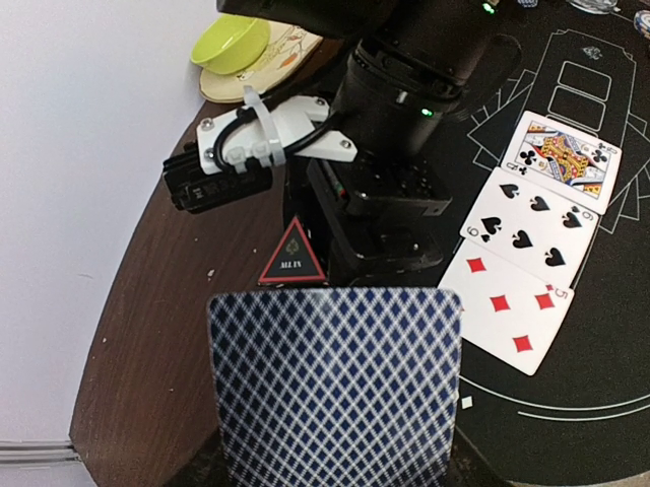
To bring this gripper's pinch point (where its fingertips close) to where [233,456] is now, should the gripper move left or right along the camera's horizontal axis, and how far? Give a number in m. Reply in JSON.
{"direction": "left", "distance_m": 0.025}

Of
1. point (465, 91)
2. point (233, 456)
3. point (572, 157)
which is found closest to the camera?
point (233, 456)

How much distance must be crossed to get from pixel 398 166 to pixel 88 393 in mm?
483

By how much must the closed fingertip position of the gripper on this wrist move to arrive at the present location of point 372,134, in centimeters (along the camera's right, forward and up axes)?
(1.8, 6.7, 11.1)

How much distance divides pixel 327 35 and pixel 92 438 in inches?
20.52

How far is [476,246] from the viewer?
0.718ft

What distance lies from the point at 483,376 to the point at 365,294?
0.552 ft

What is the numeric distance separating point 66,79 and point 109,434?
1.399ft

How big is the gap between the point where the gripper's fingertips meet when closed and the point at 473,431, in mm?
142

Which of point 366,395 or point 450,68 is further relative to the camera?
point 450,68

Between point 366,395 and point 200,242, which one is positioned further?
point 200,242

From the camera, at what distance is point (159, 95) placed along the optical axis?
0.372 meters

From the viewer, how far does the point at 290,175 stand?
26.6 centimetres

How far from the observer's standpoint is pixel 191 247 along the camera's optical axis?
340mm

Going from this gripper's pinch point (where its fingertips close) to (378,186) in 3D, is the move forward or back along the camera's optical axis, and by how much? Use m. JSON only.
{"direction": "forward", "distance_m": 0.068}

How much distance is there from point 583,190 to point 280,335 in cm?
23.4

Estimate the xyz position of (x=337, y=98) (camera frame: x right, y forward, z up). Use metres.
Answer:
(0.002, 0.166, 0.081)

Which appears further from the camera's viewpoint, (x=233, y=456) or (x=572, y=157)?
(x=572, y=157)

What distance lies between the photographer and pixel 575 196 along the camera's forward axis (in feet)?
0.647

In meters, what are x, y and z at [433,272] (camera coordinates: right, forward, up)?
(0.068, 0.227, -0.013)

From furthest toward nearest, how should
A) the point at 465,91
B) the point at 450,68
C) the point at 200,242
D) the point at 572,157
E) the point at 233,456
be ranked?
the point at 200,242 → the point at 572,157 → the point at 465,91 → the point at 450,68 → the point at 233,456

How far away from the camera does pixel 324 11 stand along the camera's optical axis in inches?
3.93

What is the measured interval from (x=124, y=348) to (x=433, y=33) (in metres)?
0.426

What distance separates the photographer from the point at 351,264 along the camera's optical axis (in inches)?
6.32

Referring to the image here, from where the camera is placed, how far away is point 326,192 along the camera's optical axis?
0.173 m

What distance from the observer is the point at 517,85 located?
0.781ft

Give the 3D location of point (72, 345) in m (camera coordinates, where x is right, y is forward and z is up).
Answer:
(-0.363, 0.368, -0.128)
